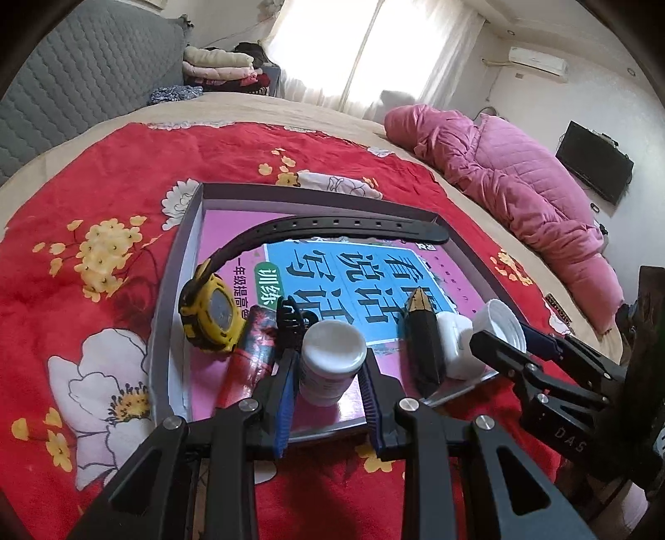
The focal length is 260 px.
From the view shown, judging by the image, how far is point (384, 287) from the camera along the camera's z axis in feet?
0.725

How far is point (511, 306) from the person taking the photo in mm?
225

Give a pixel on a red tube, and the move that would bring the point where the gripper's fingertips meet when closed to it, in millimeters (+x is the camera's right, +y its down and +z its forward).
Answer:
(249, 353), offset (-42, -2, -6)

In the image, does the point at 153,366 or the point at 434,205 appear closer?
the point at 153,366

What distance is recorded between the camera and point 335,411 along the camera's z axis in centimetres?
13.3

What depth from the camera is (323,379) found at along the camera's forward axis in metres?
0.099

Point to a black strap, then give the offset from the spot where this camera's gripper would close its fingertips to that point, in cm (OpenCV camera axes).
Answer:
(332, 226), offset (0.1, -5.7, -4.4)

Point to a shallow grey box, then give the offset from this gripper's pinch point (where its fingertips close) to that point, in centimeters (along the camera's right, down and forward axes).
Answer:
[174,266], offset (-9.9, -5.1, 1.1)

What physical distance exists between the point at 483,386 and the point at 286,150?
17.46 inches

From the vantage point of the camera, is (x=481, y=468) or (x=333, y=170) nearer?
(x=481, y=468)

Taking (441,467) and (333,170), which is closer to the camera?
(441,467)

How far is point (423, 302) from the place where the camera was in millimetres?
187

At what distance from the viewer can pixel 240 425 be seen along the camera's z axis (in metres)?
0.067

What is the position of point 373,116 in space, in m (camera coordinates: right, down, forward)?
(0.486, -1.960, 2.356)

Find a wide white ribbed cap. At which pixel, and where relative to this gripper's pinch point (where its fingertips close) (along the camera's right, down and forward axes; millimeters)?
[501,324], offset (132, -9, 33)

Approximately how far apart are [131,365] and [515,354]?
0.222 metres

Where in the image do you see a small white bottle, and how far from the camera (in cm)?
(330,357), 10.0 cm

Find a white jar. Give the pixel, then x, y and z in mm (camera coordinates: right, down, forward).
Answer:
(455, 344), at (90, 39, 165)

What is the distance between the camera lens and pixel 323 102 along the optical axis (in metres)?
2.176

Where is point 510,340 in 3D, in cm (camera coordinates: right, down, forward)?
(13.7, 3.8, 15.7)

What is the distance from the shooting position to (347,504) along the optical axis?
0.099 meters

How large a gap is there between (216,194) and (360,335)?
0.207 metres

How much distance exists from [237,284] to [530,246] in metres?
0.821
